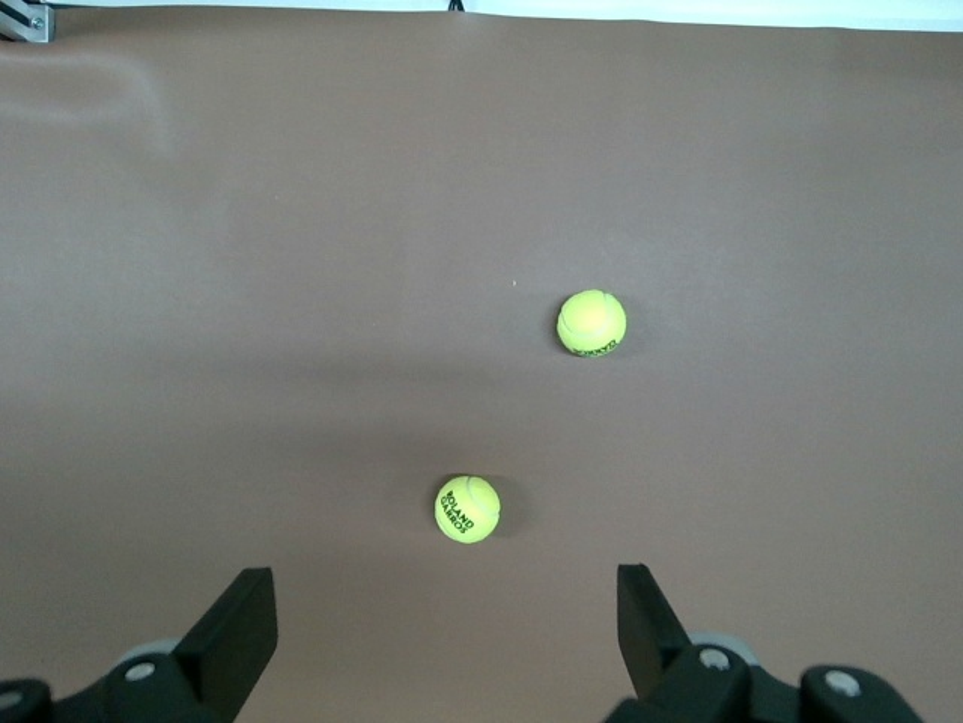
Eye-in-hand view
1. Scanning the photo from top to bottom, which of the printed ball at (468, 508) or the plain ball at (590, 323) would you reach last?
the printed ball
2. In the camera's view, shifting the gripper which way, right or left, would narrow the sideways gap to the plain ball at (590, 323)?
right
